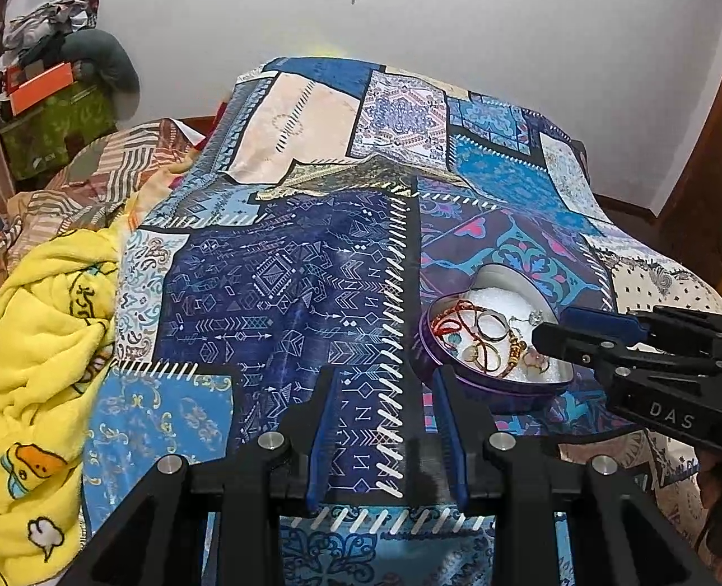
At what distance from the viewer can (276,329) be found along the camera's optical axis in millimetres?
220

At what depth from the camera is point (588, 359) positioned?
0.452 ft

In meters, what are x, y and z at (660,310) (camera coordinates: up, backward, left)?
(-0.012, -0.157, -0.189)

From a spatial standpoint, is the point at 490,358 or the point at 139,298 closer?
the point at 490,358

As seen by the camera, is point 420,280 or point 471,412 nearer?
point 471,412

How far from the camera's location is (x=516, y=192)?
20.28 inches

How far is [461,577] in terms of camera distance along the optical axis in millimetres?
116

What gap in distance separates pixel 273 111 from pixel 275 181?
6.59 inches

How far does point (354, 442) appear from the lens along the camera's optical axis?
0.172 meters

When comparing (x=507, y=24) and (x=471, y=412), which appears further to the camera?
(x=507, y=24)

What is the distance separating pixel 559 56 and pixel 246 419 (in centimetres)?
170.3

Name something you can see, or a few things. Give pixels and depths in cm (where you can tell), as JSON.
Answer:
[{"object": "purple heart-shaped tin", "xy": [522, 389], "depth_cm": 17.2}, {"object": "patchwork bedspread", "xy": [275, 276], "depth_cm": 23.8}, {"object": "yellow duck-print blanket", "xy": [40, 355]}, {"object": "orange box", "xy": [40, 86]}]

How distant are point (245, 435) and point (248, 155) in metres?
0.385

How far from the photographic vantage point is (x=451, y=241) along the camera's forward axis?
27.6 centimetres

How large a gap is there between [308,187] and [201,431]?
29.0 centimetres

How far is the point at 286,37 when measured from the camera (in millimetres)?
1071

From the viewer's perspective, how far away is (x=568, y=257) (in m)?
0.286

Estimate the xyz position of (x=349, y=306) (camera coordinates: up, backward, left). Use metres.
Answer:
(-0.009, -0.230, 0.008)
